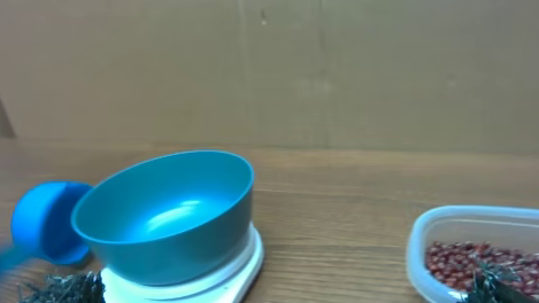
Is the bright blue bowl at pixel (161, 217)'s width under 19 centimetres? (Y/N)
Y.

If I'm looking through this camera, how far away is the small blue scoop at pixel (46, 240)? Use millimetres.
Roughly 389 millimetres from the viewpoint.

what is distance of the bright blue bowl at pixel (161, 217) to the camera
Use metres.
Maybe 0.417 metres.

